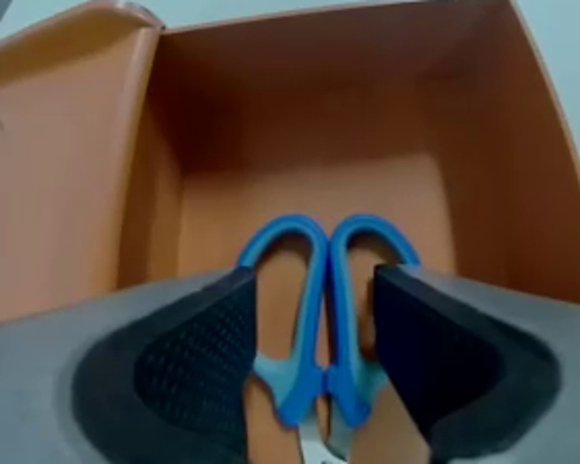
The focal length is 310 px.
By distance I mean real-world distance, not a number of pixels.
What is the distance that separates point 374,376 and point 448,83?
0.416 feet

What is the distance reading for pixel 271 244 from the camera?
0.14m

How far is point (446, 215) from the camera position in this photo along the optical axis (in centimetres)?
11.4

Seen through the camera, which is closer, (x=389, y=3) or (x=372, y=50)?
(x=389, y=3)

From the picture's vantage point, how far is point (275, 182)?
13.2cm

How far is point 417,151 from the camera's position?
118 millimetres

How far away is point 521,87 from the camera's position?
0.07 m

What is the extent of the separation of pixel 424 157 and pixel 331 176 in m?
0.04

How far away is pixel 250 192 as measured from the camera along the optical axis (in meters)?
0.14

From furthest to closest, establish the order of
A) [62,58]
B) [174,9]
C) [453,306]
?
1. [174,9]
2. [62,58]
3. [453,306]

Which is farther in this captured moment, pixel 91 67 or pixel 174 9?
pixel 174 9

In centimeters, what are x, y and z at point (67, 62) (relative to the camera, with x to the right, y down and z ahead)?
(-8.8, -5.7, 9.4)

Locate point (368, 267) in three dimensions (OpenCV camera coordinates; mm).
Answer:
(32, 16, 133)

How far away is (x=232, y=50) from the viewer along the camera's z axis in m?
0.10

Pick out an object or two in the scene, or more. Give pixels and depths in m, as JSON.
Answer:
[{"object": "box", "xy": [343, 93], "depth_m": 0.126}]

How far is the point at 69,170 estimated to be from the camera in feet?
0.29

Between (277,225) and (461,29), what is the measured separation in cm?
10.7

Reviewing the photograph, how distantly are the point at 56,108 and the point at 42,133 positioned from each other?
1.0cm
